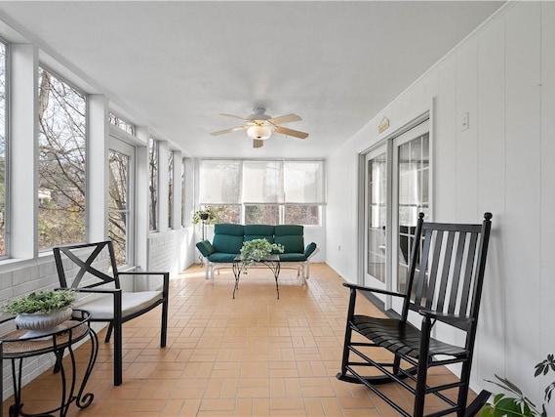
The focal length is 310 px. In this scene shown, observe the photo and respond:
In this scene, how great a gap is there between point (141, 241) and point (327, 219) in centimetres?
400

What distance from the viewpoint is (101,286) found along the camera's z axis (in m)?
2.97

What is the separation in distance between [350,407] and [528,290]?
117 cm

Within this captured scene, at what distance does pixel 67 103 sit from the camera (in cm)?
273

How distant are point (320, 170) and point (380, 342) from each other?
5.51 metres

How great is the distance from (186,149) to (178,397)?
4.81 m

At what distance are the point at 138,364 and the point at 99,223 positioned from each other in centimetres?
141

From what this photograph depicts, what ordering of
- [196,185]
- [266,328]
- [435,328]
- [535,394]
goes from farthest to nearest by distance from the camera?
1. [196,185]
2. [266,328]
3. [435,328]
4. [535,394]

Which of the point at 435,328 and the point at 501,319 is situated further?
the point at 435,328

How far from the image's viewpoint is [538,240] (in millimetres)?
1554

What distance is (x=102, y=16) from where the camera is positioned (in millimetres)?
1849

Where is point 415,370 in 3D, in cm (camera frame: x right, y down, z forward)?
(94, 110, 213)

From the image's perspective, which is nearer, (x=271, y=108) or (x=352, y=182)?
(x=271, y=108)

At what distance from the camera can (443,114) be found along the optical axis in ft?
7.82

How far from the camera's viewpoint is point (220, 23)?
1919mm

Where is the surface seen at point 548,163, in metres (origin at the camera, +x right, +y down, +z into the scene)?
(1.29, -0.21, 1.49)

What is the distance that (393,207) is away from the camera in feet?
11.4

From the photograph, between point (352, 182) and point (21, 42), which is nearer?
point (21, 42)

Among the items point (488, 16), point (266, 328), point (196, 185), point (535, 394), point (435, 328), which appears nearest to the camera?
point (535, 394)

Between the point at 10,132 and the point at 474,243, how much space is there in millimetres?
3095

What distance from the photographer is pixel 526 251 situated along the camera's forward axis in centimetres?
163

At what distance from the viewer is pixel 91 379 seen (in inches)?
83.9

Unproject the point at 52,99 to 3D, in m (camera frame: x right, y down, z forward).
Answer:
(-1.85, -0.90, 2.53)
